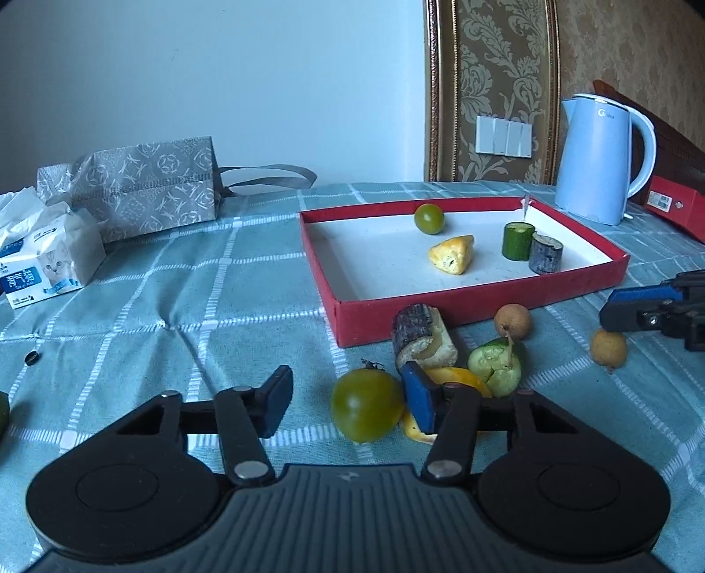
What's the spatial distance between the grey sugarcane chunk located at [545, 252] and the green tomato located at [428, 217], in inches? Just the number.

5.2

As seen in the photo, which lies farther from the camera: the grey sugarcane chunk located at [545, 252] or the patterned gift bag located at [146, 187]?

patterned gift bag

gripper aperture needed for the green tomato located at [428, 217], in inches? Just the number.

1.4

